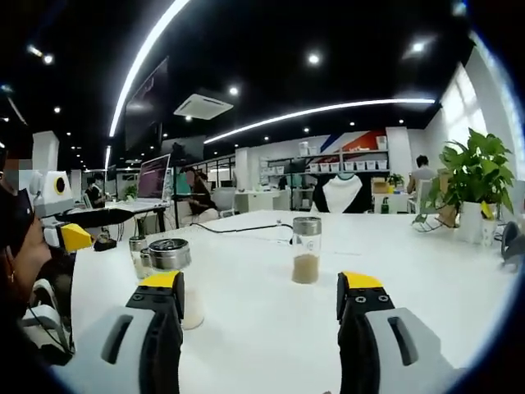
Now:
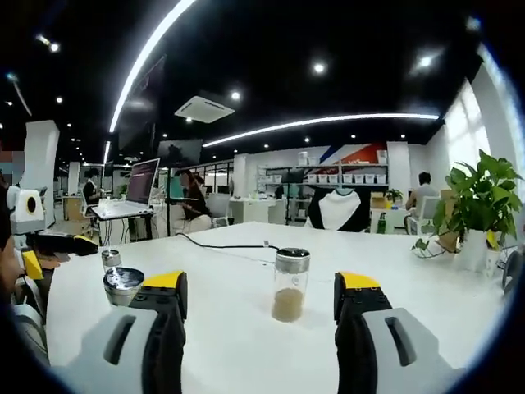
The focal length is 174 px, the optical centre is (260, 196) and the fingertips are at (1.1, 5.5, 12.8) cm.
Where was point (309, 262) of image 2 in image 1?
[321, 229]
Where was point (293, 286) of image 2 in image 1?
[308, 252]
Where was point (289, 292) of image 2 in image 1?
[306, 257]
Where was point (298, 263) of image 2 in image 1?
[312, 225]
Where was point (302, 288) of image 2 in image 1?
[316, 253]
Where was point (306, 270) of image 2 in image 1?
[319, 233]
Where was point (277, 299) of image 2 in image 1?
[296, 264]
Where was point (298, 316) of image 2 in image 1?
[315, 278]
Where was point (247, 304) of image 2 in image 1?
[265, 276]
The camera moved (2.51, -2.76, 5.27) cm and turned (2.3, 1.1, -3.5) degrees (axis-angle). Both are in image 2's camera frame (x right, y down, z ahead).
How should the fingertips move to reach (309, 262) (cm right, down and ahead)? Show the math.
Match in image 1: (321, 229)
Lens distortion: too large to triangulate
Estimated depth ≈ 24.7 cm
Right of the camera ≈ 7.5 cm
Down from the camera ≈ 10.2 cm
From the fingertips = (right, down, depth) - fingertips = (7.5, 10.2, 24.7) - (1.1, 5.5, 12.8) = (6.4, 4.7, 11.9) cm
Between the fingers? no
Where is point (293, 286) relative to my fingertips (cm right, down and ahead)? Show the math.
Match in image 1: (308, 252)
Lens distortion: too large to triangulate
Estimated depth ≈ 23.6 cm
Right of the camera ≈ 4.9 cm
Down from the camera ≈ 13.7 cm
From the fingertips = (right, down, depth) - fingertips = (4.9, 13.7, 23.6) - (1.1, 5.5, 12.8) = (3.8, 8.2, 10.8) cm
Between the fingers? no
